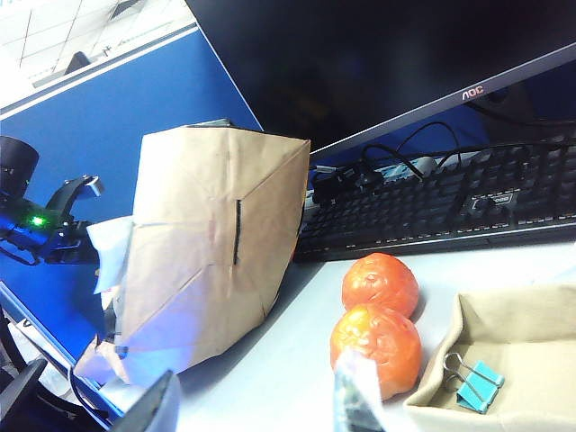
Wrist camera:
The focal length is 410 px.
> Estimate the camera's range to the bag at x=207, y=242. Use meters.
0.456 m
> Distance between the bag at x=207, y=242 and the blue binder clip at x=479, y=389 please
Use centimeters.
29.5 cm
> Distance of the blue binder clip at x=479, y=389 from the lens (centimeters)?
29.0 cm
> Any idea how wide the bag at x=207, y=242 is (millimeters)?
236 mm
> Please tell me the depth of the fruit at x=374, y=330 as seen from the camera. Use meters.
0.327 m
